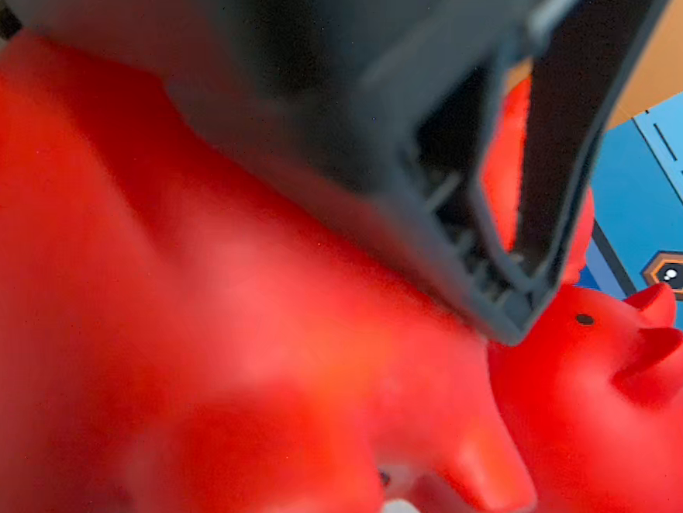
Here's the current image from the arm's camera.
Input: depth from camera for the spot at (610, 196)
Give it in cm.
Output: 52
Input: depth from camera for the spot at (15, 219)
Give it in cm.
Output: 6
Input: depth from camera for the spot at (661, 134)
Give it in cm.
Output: 49
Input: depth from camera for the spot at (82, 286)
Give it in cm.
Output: 5
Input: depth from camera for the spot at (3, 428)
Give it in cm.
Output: 6
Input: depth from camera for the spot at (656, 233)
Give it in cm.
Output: 52
